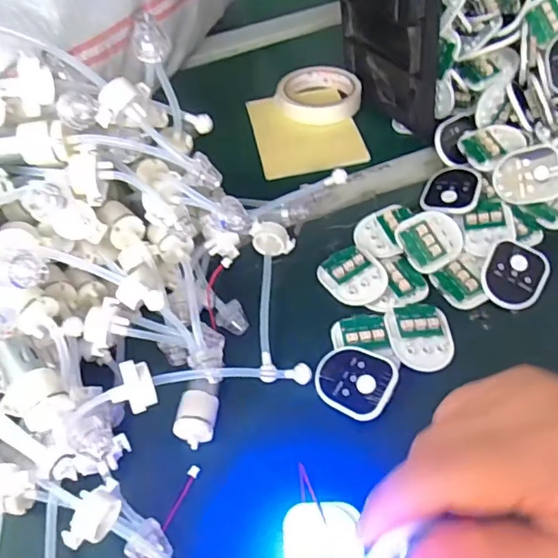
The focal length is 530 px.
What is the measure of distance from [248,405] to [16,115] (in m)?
0.265

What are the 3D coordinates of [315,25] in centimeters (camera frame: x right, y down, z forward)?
(5.1, -35.0, 73.5)

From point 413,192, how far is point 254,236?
16.4 cm

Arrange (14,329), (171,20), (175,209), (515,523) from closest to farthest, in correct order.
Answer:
(515,523) → (14,329) → (175,209) → (171,20)

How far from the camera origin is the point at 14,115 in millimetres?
372

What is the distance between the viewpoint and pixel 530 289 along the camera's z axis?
43.9cm

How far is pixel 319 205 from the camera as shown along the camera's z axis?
1.630ft

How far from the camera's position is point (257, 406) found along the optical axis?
1.298 ft

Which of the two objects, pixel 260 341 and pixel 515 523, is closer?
pixel 515 523

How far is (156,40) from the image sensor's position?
0.343 metres

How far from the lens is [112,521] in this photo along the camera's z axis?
1.086 feet

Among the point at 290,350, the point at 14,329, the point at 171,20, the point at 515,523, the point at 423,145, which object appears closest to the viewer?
the point at 515,523

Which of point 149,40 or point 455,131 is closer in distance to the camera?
point 149,40

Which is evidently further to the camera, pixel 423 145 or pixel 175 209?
pixel 423 145

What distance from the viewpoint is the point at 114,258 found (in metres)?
0.402

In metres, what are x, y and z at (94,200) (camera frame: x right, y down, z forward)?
(-0.127, -0.054, 0.365)

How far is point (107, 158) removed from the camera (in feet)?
1.231

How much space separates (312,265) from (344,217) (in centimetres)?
6.0

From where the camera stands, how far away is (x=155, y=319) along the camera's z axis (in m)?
0.396

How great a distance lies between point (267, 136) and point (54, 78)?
0.863 ft

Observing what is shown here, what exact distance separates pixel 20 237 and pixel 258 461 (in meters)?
0.223

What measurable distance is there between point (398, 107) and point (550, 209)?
0.190 metres

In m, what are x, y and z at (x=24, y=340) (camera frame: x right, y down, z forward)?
(-0.158, 0.038, 0.331)
